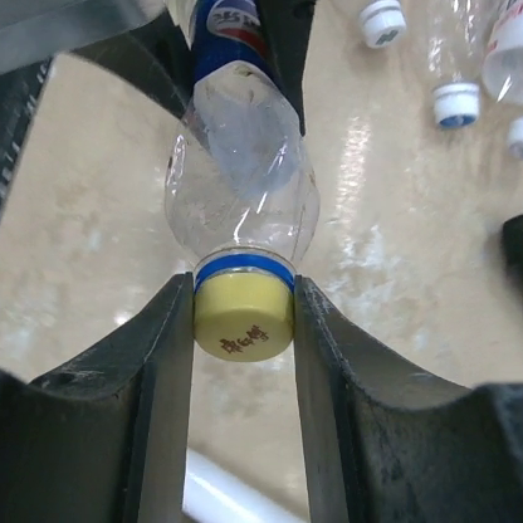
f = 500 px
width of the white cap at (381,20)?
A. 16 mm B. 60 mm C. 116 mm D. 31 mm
D. 31 mm
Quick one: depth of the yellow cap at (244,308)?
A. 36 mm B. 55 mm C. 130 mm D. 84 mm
C. 130 mm
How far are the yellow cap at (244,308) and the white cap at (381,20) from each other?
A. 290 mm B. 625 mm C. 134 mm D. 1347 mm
A. 290 mm
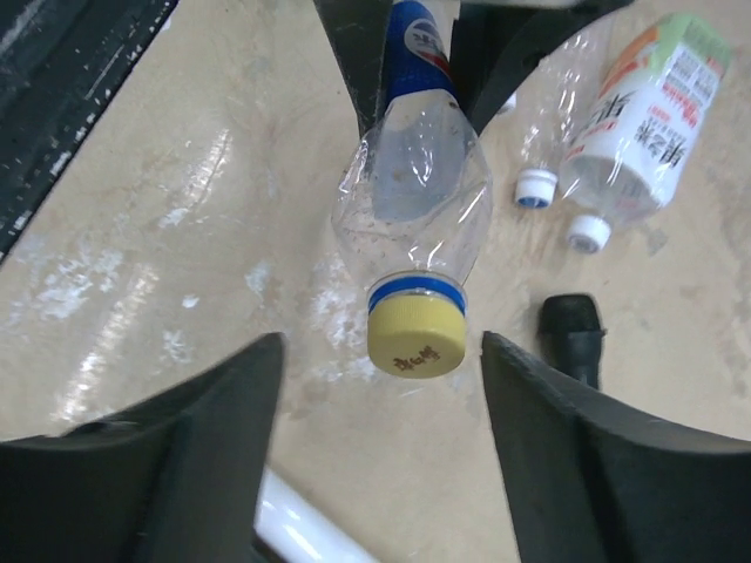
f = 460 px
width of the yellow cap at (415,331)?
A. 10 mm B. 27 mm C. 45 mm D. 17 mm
B. 27 mm
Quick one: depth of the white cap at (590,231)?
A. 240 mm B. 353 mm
B. 353 mm
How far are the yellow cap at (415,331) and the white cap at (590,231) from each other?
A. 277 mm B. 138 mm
A. 277 mm
